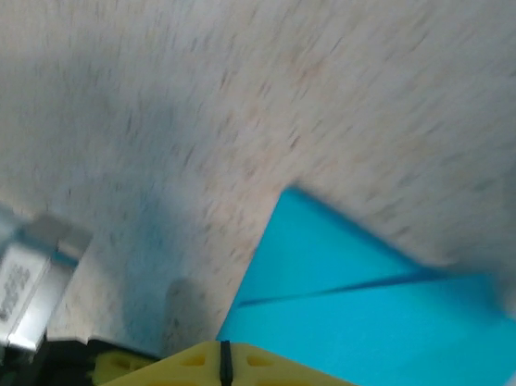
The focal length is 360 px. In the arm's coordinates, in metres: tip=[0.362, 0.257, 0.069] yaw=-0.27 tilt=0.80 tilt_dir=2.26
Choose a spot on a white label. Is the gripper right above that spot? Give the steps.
White label: pixel (11, 297)
Where the gripper would land: (326, 310)
Offset right in the picture ≈ -0.078 m
Offset up in the picture ≈ 0.009 m
Picture right, in the arm's axes = (cos(yaw), sin(yaw)) = (cos(-0.27), sin(-0.27)) = (0.964, -0.267)
Picture up, in the arm's axes = (-sin(yaw), cos(yaw)) = (0.267, 0.964)
Move = offset right * picture right + offset up * picture up = -0.078 * (0.964, -0.267) + 0.009 * (0.267, 0.964) = (-0.073, 0.030) m
Goal = tip + move = (0.362, 0.257) + (-0.073, 0.030) = (0.289, 0.287) m
Distance to move = sqrt((-0.073)^2 + 0.030^2) = 0.079 m
Lined up (within 0.02 m)? 0.079 >= 0.02, so no
